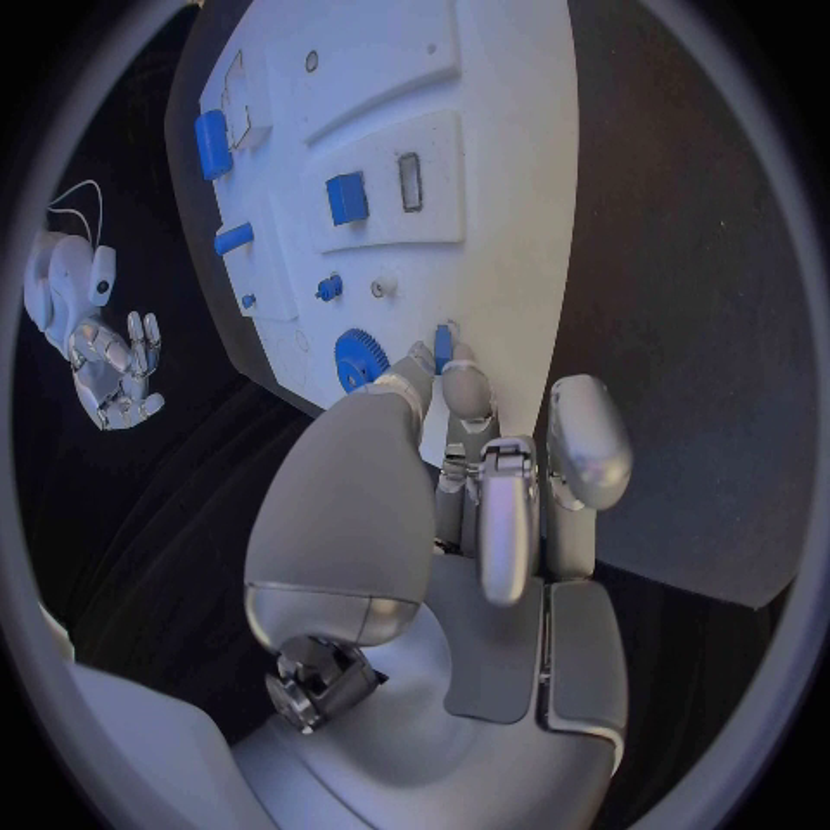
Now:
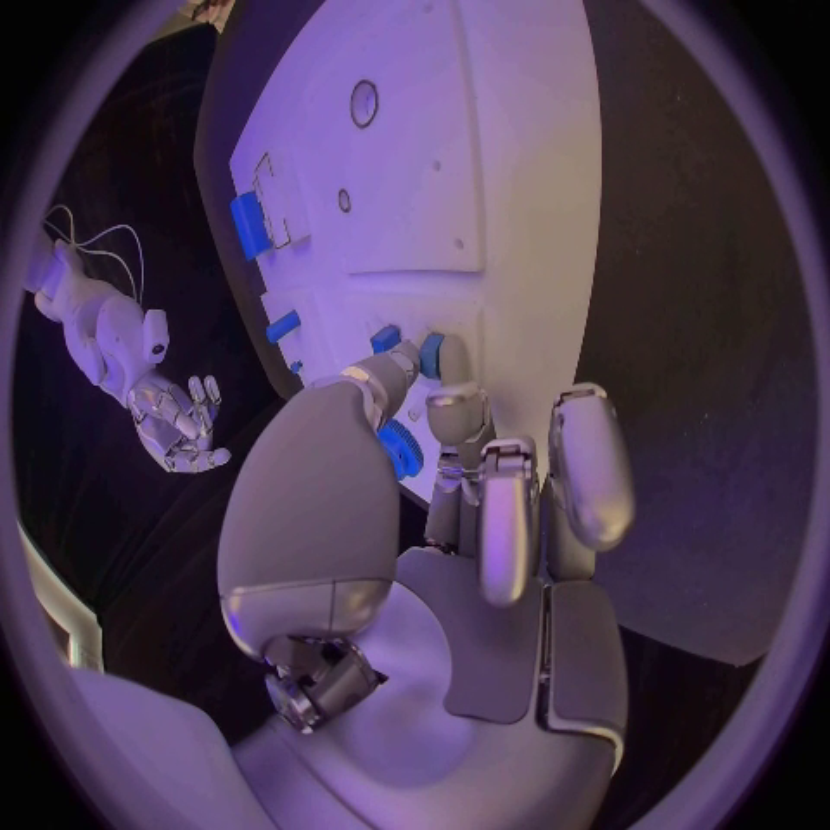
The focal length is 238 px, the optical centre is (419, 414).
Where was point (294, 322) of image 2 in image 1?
[247, 236]
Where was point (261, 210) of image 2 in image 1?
[225, 122]
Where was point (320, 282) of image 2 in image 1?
[277, 176]
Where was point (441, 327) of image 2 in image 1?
[412, 150]
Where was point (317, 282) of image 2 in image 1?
[274, 179]
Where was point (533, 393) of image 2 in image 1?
[529, 208]
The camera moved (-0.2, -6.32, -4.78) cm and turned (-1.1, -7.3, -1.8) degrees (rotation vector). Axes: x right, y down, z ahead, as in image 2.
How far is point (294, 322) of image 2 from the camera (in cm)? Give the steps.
Match in image 1: (247, 236)
Lens distortion: too large to triangulate
Estimated depth: about 22.2 cm
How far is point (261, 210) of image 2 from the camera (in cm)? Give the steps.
Match in image 1: (225, 122)
Lens distortion: too large to triangulate
Estimated depth: about 17.9 cm
